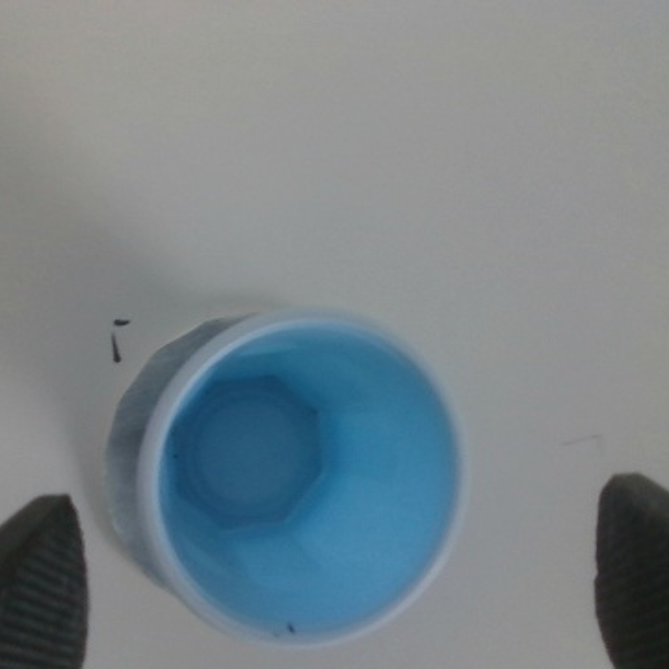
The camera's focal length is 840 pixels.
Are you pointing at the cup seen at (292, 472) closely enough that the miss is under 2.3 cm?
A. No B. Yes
A.
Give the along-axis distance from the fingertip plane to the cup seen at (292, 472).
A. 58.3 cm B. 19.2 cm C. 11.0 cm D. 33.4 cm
C.
